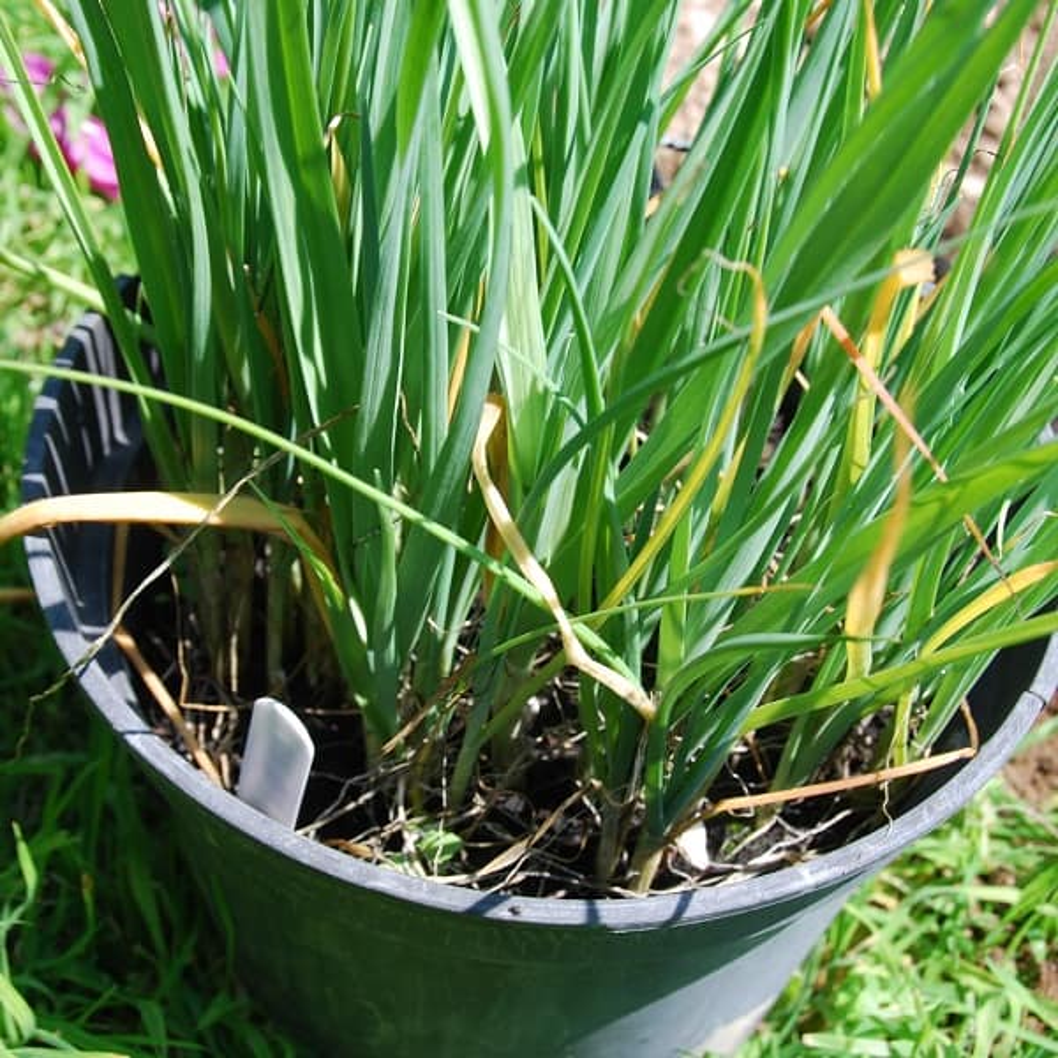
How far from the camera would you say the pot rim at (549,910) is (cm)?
~53.0 centimeters
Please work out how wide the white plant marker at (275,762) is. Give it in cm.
~1.9 centimeters
